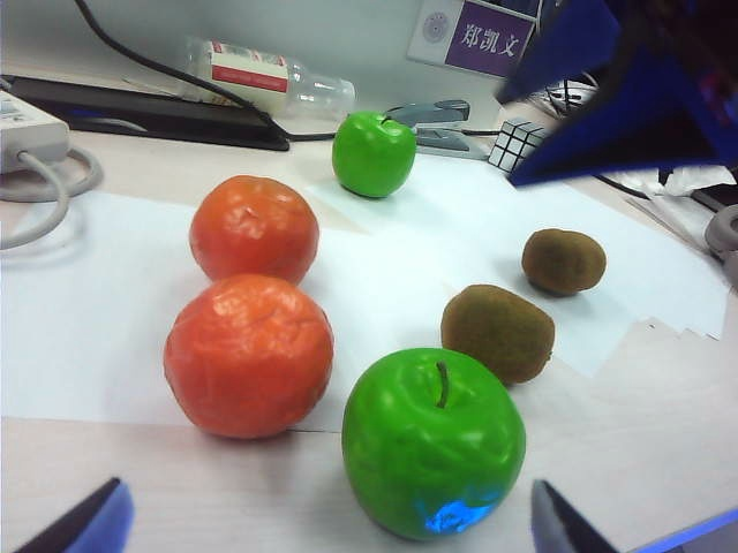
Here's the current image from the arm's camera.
A rope from the camera is just long enough to reach the power strip. Would it reach the green apple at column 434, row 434 too? -> yes
With pixel x growing to the right, is the x of the dimpled orange-red orange at column 249, row 346 minus the x of the power strip negative or positive? -> positive
If you spun the picture half a turn, which of the dimpled orange-red orange at column 249, row 346 or the power strip would sit lower in the frame? -> the power strip
If someone blew on the power strip from the side facing away from the middle of the photo, which way would it drift in the image, right or left? -> right
In a mirrored copy of the camera image, which side of the green apple would the dimpled orange-red orange at column 249, row 346 appear on: right or left? -> right
Moving your eyes downward from the top of the picture, which do you hit first: the power strip or the green apple? -> the power strip
